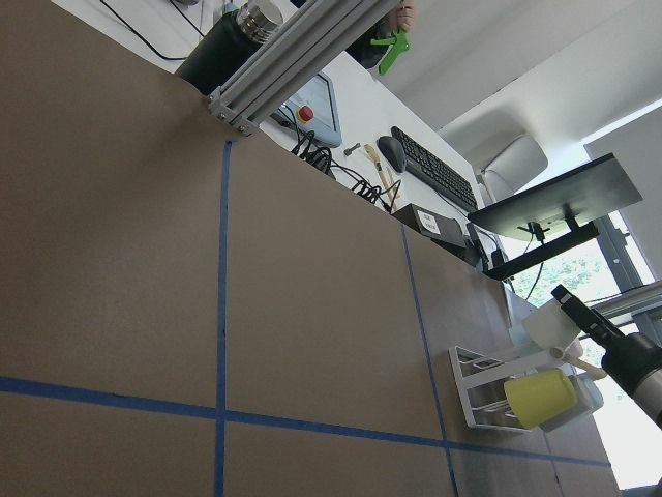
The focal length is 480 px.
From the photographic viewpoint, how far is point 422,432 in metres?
0.668

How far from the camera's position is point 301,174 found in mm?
721

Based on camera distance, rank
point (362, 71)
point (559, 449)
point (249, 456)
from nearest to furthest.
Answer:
1. point (249, 456)
2. point (559, 449)
3. point (362, 71)

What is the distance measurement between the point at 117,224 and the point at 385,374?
0.398m

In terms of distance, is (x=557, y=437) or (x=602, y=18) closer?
(x=557, y=437)

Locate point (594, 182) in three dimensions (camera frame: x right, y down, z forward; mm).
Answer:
(569, -148, 1040)

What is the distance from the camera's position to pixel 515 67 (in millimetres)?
2242

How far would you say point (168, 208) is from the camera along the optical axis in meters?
0.501

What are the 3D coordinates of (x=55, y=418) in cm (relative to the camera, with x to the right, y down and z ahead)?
(-19.6, 11.9, 34.1)

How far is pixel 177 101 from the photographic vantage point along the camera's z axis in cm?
58.3

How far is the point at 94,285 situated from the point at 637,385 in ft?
2.137

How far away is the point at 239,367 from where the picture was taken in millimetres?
482

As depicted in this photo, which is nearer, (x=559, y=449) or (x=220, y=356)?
(x=220, y=356)

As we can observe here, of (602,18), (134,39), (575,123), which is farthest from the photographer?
(575,123)

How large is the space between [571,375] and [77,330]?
722 millimetres

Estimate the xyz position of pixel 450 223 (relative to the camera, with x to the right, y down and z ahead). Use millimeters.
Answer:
(300, -71, 1213)

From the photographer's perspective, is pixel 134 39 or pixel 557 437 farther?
pixel 557 437

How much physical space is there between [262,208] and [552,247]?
0.898m

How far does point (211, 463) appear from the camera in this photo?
414mm

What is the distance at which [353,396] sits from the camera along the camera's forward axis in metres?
0.593

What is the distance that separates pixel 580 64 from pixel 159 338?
2379 mm

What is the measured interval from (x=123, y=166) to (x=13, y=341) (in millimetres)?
205

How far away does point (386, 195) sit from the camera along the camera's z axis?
1.165m
